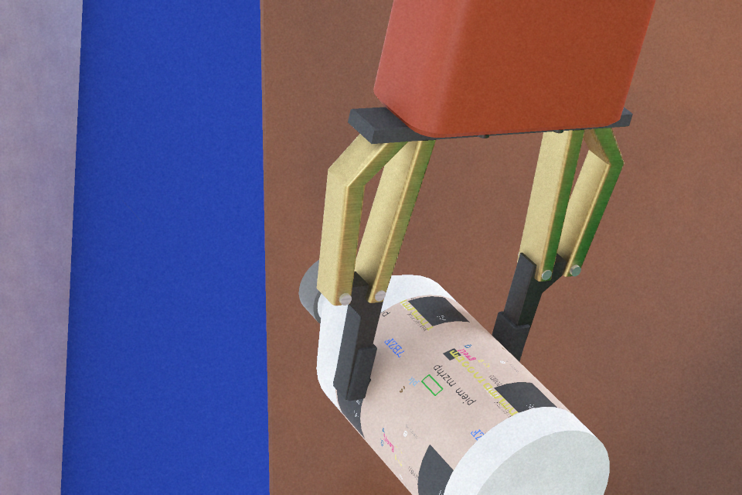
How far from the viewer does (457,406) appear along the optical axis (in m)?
0.643

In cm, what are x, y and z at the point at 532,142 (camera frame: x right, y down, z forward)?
(8.5, -5.6, 92.4)

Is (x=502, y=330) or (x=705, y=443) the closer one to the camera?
(x=502, y=330)

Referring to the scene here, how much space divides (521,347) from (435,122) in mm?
139

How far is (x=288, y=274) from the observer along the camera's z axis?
2.932ft

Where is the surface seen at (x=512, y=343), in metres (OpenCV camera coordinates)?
(0.057, 0.039, 0.703)

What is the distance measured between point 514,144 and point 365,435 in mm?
284

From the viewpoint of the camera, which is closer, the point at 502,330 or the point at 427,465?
the point at 427,465

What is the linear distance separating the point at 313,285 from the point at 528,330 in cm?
9.6

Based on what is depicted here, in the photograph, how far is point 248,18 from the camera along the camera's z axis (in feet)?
6.259

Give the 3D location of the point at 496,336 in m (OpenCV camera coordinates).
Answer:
(0.051, 0.036, 0.710)

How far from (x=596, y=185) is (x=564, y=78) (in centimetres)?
7.4

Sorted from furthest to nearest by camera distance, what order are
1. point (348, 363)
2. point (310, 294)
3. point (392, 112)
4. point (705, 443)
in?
point (705, 443) > point (310, 294) > point (348, 363) > point (392, 112)

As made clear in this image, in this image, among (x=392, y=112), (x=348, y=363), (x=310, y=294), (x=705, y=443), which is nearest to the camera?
(x=392, y=112)

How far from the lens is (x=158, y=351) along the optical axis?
1.711 metres

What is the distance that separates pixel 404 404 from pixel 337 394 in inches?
1.81

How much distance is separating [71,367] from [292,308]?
867 millimetres

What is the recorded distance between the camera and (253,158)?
5.959ft

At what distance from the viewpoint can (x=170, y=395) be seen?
1686 mm

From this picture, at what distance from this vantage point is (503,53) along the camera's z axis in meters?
0.600

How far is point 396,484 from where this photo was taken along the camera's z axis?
32.78 inches

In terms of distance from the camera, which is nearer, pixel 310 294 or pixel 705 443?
pixel 310 294

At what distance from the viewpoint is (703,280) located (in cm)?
87.7
